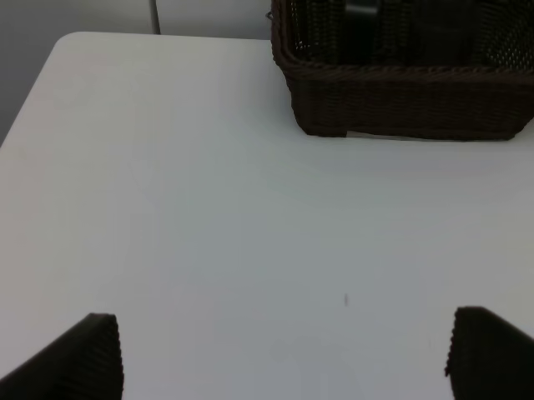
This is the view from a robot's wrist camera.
Project the fingertip-to-dark basket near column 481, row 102 vector onto the approach axis: how long is it? Tell me briefly. Answer: The dark basket: 37.9 centimeters.
The dark basket, left of the hand or right of it? Tell me briefly. Answer: Right, I think.
